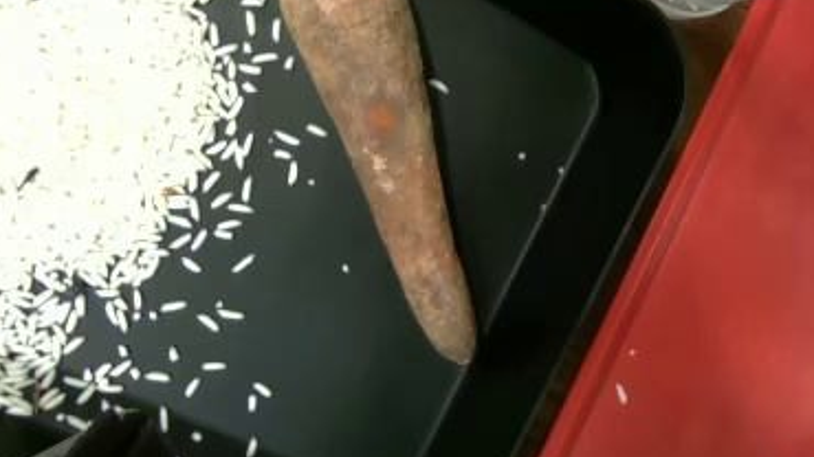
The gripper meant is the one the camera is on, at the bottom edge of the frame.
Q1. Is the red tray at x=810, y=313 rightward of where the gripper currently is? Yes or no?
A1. yes

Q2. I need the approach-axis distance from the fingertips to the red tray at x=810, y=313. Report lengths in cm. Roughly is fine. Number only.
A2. 13

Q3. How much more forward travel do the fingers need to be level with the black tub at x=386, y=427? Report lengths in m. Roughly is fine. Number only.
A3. 0.09

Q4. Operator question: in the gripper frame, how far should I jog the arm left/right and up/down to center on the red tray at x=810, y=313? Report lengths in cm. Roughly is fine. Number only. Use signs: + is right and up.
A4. 10, -7

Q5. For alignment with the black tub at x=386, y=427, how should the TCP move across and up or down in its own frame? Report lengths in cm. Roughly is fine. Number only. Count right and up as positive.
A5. -4, -8

